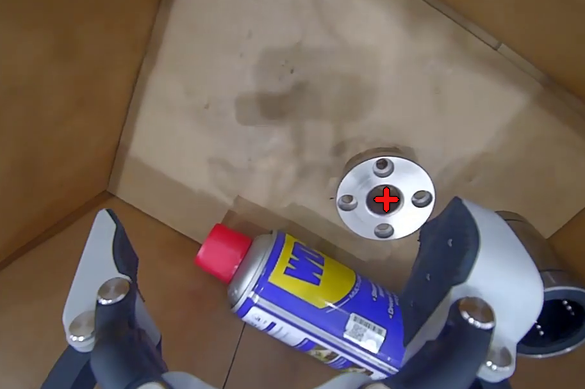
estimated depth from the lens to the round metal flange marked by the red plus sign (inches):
8.0
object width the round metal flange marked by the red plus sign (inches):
2.5
